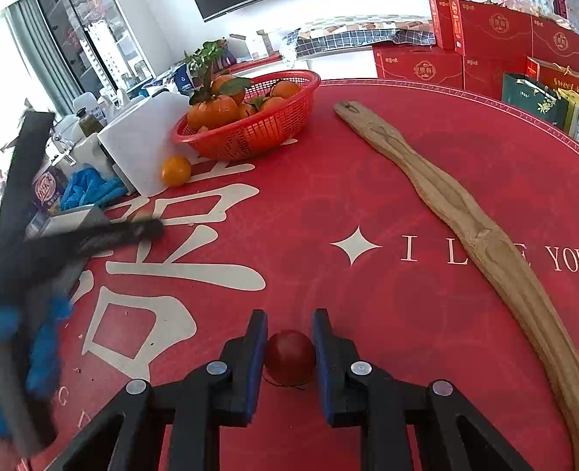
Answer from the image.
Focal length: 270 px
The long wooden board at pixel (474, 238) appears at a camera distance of 5 inches.
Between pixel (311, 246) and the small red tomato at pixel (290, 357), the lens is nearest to the small red tomato at pixel (290, 357).
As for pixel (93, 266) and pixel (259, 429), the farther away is pixel (93, 266).
